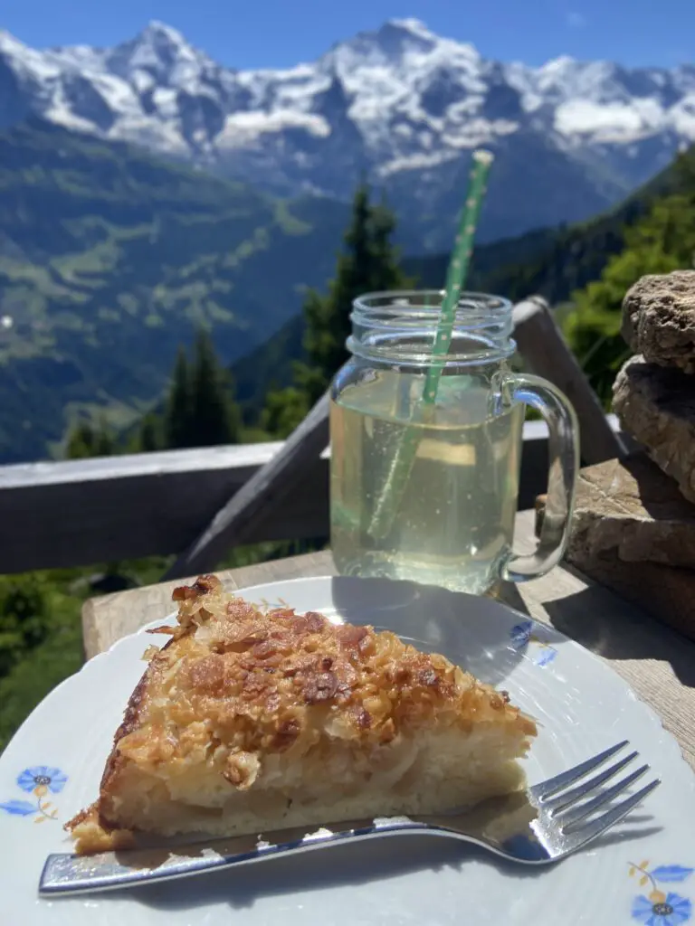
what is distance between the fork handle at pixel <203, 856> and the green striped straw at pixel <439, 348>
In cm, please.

21.4 cm.

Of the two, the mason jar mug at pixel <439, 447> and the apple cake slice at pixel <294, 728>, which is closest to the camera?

The apple cake slice.

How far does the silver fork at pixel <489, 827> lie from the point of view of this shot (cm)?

35.9 cm.

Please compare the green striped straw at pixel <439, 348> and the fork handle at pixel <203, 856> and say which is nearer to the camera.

The fork handle.

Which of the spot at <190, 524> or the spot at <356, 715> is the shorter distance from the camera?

The spot at <356, 715>.

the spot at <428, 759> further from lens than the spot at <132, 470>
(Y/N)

N.

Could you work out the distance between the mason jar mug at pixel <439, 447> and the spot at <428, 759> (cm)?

13.9 cm.

